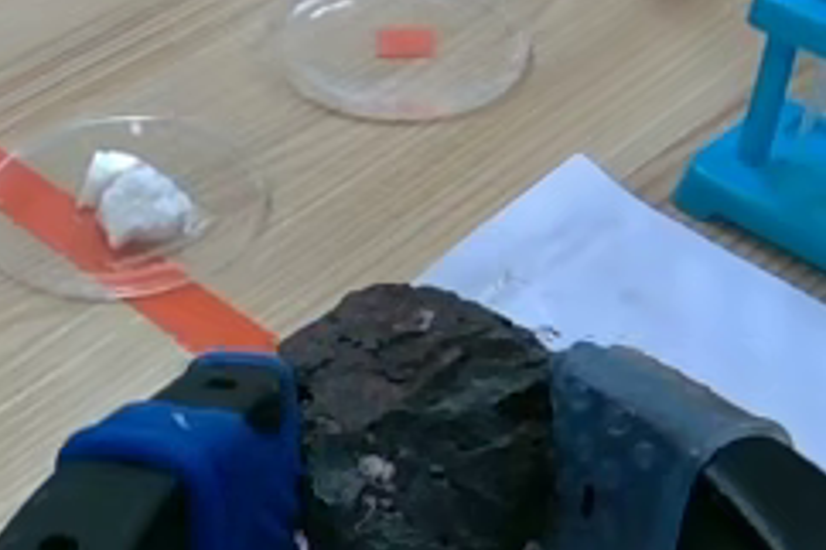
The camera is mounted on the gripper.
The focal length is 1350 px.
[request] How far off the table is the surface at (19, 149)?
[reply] 0.0 cm
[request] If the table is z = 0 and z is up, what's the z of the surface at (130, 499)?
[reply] 17.6 cm
